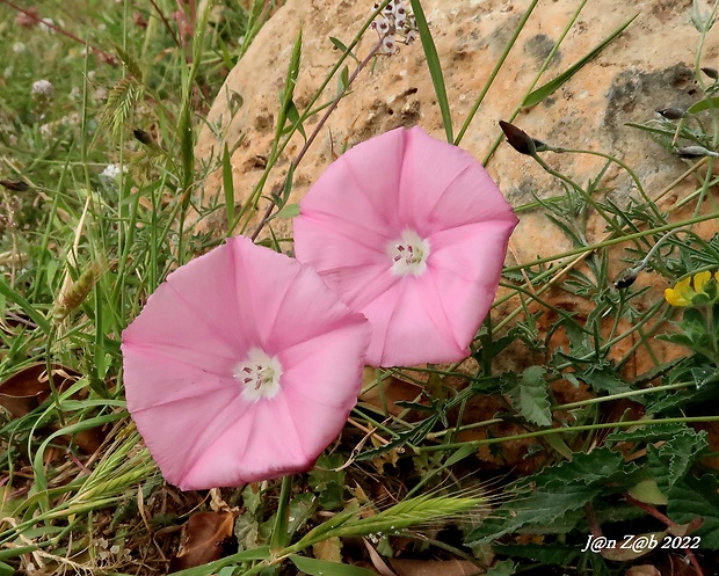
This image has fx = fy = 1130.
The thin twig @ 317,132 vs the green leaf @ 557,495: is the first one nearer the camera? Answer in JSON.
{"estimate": false}
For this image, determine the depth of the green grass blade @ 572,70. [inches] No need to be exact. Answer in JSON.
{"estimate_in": 8}
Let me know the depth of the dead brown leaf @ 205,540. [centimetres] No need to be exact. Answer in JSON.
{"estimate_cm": 20}
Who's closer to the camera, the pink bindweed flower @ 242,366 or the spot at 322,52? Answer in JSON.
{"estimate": "pink bindweed flower @ 242,366"}
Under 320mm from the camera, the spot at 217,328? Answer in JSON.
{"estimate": true}
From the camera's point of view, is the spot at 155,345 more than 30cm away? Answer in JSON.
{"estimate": false}
